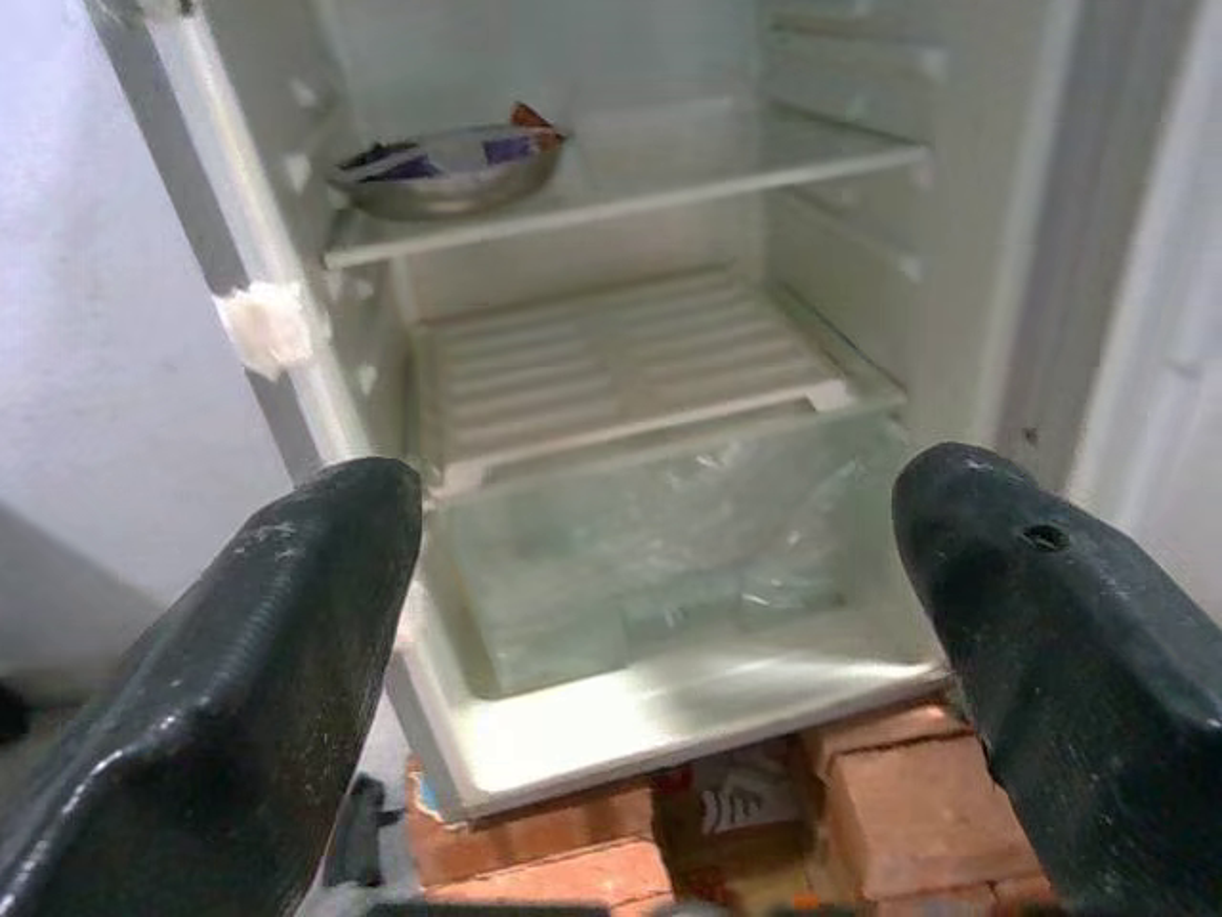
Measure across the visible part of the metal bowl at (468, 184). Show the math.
Actual size ≈ 12.4 cm
Edge pixels: (350, 198), (549, 176)
Size in pixels = √((549 - 350)² + (198 - 176)²) = 200 px
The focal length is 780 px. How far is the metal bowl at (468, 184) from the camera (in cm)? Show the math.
Distance from the camera = focal length × actual size / size in pixels = 780 × 12.4 / 200 = 48.4 cm
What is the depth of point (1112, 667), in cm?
6.3
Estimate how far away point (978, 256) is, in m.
0.479
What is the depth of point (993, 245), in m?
0.464
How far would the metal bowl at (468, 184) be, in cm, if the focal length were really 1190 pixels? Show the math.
Distance from the camera = focal length × actual size / size in pixels = 1190 × 12.4 / 200 = 73.8 cm
